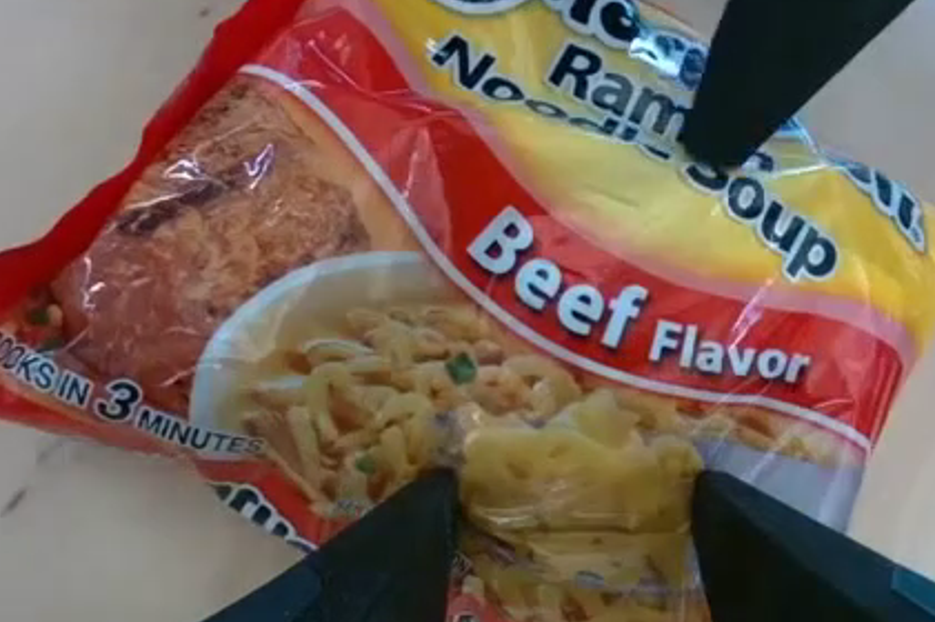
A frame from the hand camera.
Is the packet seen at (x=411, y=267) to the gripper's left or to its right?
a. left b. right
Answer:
a.
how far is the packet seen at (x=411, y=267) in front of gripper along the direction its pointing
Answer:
9 millimeters
